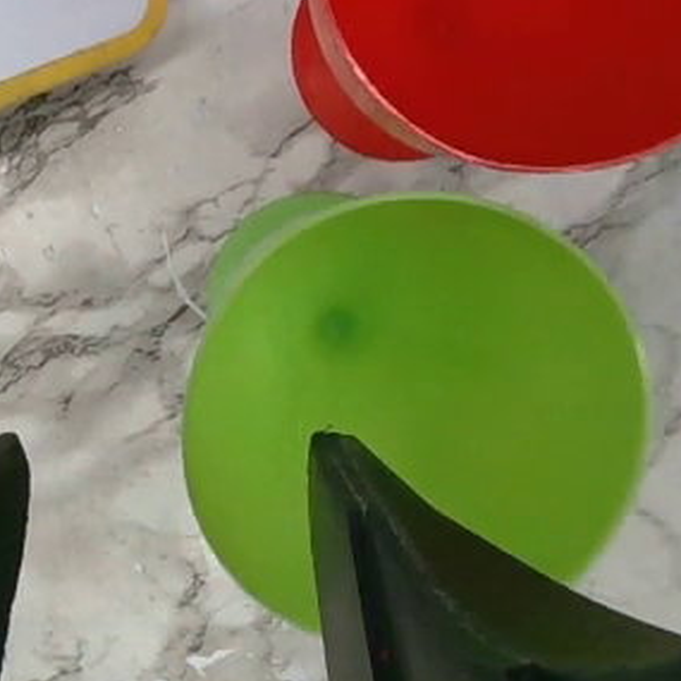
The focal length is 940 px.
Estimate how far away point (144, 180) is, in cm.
31.9
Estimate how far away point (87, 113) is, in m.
0.316
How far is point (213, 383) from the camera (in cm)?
17.4
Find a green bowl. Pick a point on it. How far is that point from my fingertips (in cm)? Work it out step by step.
Where the fingertips would meet: pixel (168, 454), depth ≈ 14.9 cm
Green bowl: pixel (522, 390), depth ≈ 19.5 cm
Forward = object depth - fingertip depth = 19.5 - 14.9 = 4.6 cm
Right of the fingertips ≈ 7.1 cm
Down from the fingertips ≈ -0.7 cm
Distance = √(forward² + right² + down²) = √(4.6² + 7.1² + (-0.7)²) = 8.5 cm
